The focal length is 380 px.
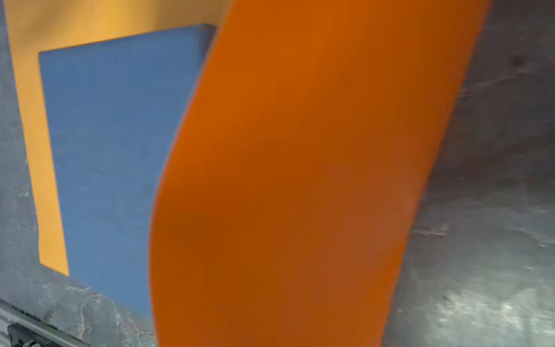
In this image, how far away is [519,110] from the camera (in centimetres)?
15.9

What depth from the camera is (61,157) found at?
0.698 ft

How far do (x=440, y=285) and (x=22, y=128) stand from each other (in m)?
0.429

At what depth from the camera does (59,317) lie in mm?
423

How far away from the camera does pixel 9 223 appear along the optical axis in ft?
1.523

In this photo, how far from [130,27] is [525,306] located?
282 millimetres

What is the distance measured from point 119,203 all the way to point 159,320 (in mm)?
134

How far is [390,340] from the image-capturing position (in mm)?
198

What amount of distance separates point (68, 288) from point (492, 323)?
1.320 feet

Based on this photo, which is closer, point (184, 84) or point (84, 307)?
point (184, 84)

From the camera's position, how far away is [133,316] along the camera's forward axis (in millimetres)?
331

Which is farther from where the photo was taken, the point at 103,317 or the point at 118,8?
the point at 103,317

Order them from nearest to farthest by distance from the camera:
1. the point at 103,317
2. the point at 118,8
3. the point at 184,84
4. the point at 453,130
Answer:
the point at 184,84 < the point at 453,130 < the point at 118,8 < the point at 103,317

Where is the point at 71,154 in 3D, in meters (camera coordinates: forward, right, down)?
(0.207, -0.117, -0.010)

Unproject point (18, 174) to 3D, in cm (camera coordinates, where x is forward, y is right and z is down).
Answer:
(42.6, -30.7, 0.2)

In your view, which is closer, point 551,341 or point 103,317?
point 551,341

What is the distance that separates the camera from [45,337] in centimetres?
45.0

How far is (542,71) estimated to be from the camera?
0.154 metres

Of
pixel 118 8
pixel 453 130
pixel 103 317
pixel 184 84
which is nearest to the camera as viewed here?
pixel 184 84

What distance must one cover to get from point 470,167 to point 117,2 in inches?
10.04

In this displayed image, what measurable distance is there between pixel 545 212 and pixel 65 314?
1.495 ft

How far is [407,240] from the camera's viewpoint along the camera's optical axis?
0.615 feet

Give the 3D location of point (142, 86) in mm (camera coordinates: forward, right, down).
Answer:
(164, -59, -35)
